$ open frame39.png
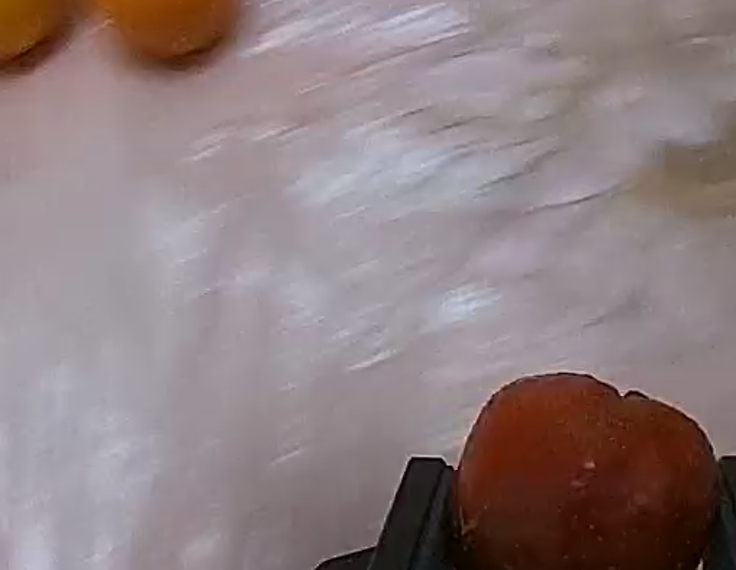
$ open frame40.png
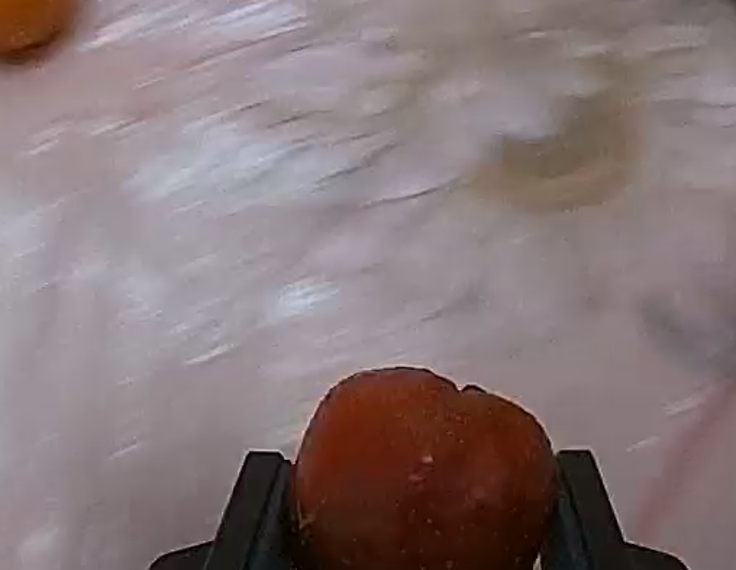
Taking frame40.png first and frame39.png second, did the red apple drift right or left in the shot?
Right.

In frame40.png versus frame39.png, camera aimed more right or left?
Right.

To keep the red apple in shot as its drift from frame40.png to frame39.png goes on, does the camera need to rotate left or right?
Right.

